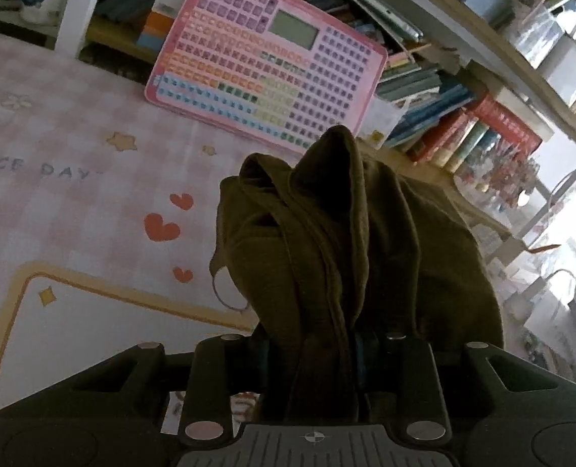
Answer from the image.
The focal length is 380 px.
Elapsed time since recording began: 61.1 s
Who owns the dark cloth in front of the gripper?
Can't tell from the photo.

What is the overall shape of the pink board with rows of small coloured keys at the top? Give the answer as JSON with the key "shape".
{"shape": "rectangle"}

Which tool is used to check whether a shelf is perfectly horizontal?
A spirit level.

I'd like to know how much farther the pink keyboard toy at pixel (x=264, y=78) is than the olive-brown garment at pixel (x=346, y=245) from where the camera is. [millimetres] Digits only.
360

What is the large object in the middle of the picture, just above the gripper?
It is a crumpled piece of dark olive-brown fabric, which looks like a garment.

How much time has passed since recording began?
61.1 seconds have passed since recording began.

